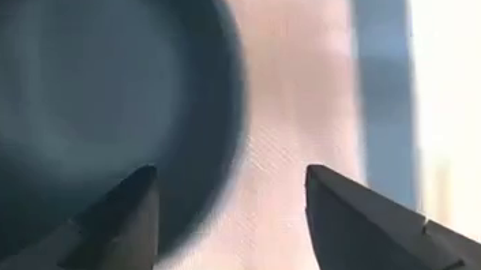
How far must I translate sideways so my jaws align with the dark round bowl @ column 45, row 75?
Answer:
Left 8.1 centimeters
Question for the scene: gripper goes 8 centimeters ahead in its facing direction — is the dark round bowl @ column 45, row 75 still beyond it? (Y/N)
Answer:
Y
